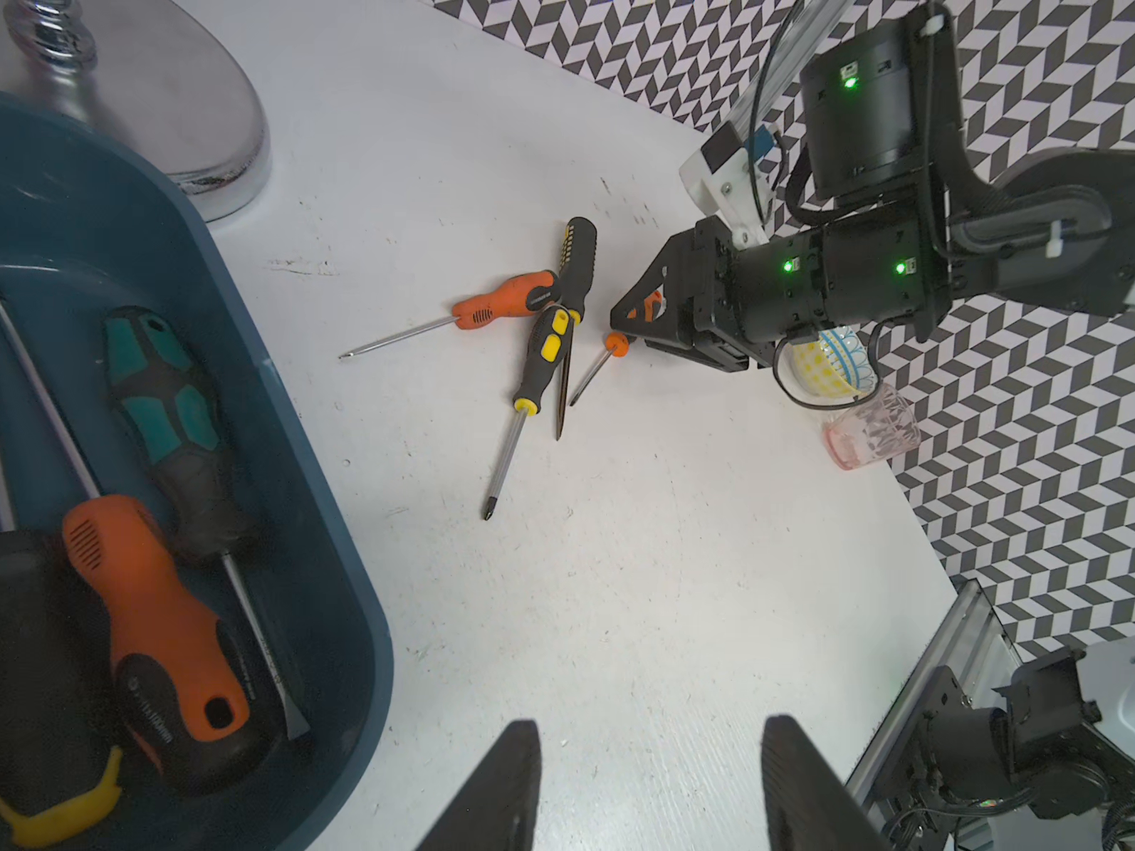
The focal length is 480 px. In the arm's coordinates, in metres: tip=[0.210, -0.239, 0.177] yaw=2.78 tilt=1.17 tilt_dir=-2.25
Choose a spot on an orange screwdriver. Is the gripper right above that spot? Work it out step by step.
Orange screwdriver: pixel (528, 292)
Going straight down, the gripper lands at: (403, 766)
Error right in the picture ≈ 0.012 m
Error up in the picture ≈ 0.266 m
Picture right, in the arm's axes = (cos(yaw), sin(yaw)) = (cos(2.78), sin(2.78)) = (-0.935, 0.354)
Picture up, in the arm's axes = (-sin(yaw), cos(yaw)) = (-0.354, -0.935)
Move = error right * picture right + error up * picture up = 0.012 * (-0.935, 0.354) + 0.266 * (-0.354, -0.935) = (-0.105, -0.244) m
Goal = tip + move = (0.210, -0.239) + (-0.105, -0.244) = (0.105, -0.483) m
Length of the move = sqrt((-0.105)^2 + (-0.244)^2) = 0.266 m
Lined up (within 0.02 m)? 0.266 >= 0.02, so no
